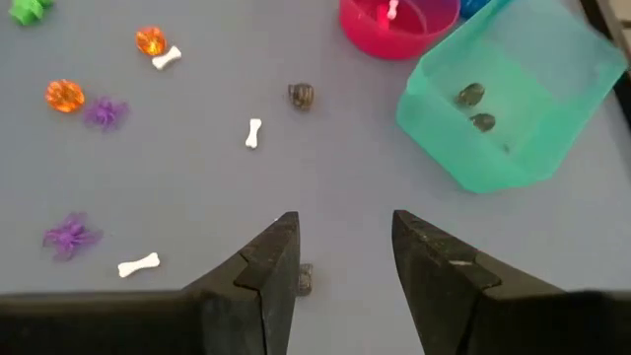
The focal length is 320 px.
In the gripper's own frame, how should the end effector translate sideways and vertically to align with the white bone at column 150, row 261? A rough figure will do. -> Move 12 cm left and 7 cm down.
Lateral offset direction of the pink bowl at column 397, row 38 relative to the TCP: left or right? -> Easy: right.
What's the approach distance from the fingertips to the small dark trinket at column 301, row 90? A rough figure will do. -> 19 cm.
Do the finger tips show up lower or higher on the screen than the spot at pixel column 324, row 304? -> In the picture, the finger tips appear higher than the spot at pixel column 324, row 304.
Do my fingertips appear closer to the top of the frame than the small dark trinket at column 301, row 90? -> Nope.
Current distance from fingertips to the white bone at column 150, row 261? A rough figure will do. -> It's 17 cm.
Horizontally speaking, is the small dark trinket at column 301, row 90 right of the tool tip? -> nope
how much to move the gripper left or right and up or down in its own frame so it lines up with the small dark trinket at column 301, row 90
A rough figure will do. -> Go 2 cm left and 3 cm up.
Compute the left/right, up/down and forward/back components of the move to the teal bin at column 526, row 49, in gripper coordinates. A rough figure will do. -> Move 21 cm right, 6 cm up and 27 cm forward.
